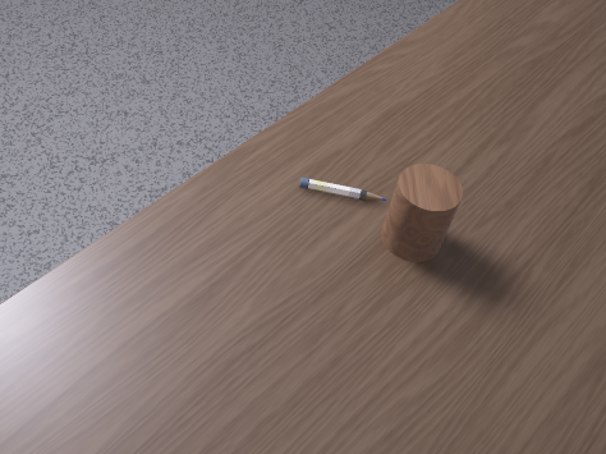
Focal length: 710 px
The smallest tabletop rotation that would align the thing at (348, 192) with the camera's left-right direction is 10 degrees.
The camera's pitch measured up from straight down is 40 degrees.
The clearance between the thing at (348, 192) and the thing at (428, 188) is 0.019 meters.
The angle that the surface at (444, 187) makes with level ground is 0 degrees.
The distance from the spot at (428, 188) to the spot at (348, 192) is 0.103 meters.
